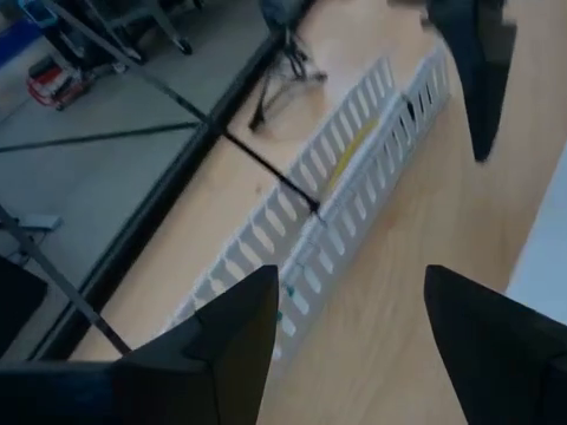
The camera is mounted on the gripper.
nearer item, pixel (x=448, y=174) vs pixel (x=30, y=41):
pixel (x=448, y=174)
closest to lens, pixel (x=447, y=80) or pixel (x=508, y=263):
pixel (x=508, y=263)
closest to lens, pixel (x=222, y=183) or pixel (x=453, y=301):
pixel (x=453, y=301)
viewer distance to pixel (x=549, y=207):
0.190 metres
